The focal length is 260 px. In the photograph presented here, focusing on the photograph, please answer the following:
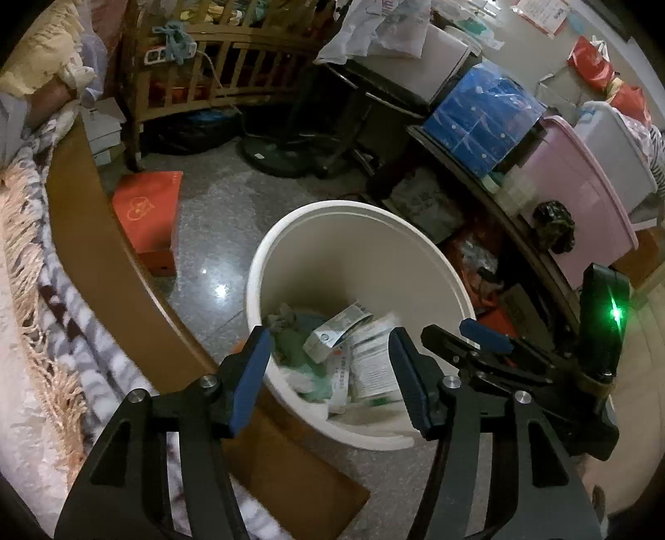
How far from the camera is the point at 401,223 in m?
0.316

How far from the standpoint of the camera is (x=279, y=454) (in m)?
0.130

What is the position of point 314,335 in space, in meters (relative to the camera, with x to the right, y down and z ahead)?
(-0.020, 0.088, 0.343)

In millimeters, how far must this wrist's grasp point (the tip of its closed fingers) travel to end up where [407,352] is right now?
47

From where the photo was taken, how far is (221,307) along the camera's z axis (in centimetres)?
63.1

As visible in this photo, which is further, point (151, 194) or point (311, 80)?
point (311, 80)

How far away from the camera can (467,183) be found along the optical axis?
2.239 feet

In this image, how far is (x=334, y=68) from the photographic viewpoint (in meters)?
0.739

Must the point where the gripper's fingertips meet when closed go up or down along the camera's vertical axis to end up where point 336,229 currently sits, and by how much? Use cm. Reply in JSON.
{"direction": "up", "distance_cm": 8.6}

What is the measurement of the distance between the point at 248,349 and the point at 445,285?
0.936 feet

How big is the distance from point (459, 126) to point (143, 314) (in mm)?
903

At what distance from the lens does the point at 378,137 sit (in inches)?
44.80

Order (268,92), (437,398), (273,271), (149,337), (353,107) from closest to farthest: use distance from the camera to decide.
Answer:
(437,398)
(149,337)
(273,271)
(268,92)
(353,107)

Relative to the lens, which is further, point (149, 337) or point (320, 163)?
point (320, 163)

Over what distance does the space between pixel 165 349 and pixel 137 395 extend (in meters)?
0.088

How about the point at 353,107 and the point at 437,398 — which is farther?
the point at 353,107

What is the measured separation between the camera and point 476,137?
0.636 meters

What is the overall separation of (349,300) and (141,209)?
585 millimetres

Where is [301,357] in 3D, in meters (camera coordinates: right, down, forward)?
(-0.041, 0.128, 0.366)

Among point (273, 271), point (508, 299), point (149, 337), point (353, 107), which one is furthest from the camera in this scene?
point (353, 107)

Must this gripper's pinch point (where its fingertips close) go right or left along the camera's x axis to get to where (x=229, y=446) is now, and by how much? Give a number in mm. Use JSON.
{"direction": "left", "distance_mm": 61}

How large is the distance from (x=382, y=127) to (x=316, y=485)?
131.2cm

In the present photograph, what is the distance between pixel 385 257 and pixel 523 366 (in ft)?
0.768

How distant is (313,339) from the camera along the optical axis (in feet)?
1.135

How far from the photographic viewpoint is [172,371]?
132mm

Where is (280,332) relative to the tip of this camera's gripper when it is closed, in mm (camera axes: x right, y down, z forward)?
(-78, 63, 267)

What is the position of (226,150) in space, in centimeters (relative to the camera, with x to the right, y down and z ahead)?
(-44.0, -51.4, 94.5)
